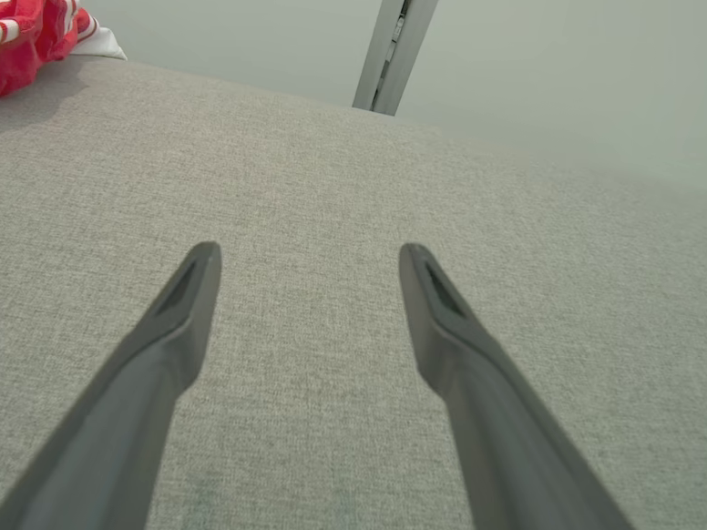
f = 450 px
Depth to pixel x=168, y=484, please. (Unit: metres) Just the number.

0.148

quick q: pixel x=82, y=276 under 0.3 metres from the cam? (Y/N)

Y

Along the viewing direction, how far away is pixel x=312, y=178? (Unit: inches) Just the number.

11.5

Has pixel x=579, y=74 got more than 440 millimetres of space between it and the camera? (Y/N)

Y

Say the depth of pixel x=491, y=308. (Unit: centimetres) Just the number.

25.0

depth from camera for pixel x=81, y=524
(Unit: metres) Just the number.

0.052

